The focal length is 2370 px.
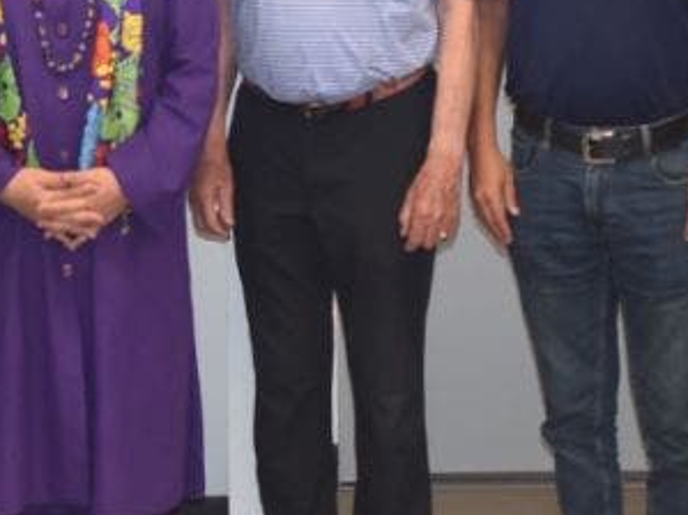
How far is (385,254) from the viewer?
4254mm

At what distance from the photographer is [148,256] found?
4087 millimetres

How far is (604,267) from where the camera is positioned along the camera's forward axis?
14.2ft

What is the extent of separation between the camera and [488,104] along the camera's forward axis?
172 inches

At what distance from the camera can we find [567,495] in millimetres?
4449

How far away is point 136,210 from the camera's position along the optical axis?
13.2 ft

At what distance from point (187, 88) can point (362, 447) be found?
0.79m

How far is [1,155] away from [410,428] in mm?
925

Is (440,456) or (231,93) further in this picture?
(440,456)

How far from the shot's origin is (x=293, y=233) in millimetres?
4302

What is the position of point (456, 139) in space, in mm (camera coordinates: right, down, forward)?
(200, -211, 4241)

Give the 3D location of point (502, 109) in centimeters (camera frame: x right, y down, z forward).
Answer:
(39, -37, 595)

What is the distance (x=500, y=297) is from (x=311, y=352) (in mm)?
1671

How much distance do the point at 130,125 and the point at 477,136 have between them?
2.26 ft

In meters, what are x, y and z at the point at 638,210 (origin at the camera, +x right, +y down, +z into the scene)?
(0.51, -0.08, 4.21)

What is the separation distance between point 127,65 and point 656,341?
42.1 inches

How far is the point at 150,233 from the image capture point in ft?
13.4

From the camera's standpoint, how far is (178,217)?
4.14m

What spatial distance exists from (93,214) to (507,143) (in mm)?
2467
